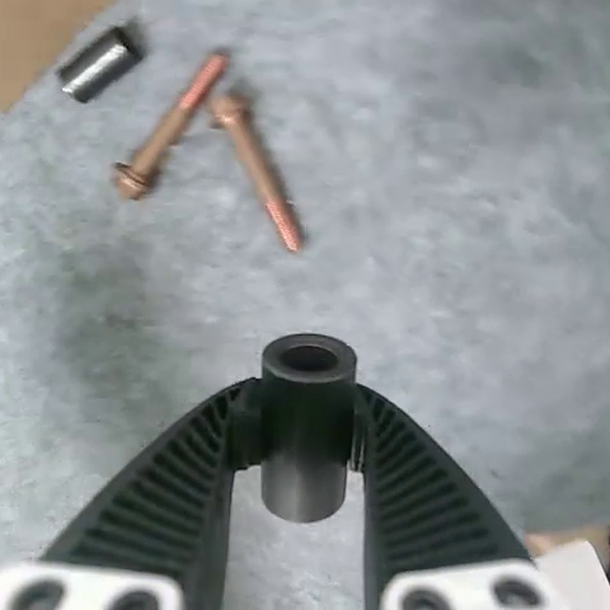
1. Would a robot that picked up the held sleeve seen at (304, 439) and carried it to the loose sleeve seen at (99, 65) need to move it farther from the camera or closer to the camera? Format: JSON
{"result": "farther"}
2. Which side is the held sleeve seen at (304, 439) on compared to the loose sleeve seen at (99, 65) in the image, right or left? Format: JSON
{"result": "right"}
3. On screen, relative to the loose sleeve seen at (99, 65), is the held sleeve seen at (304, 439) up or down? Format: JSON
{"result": "down"}
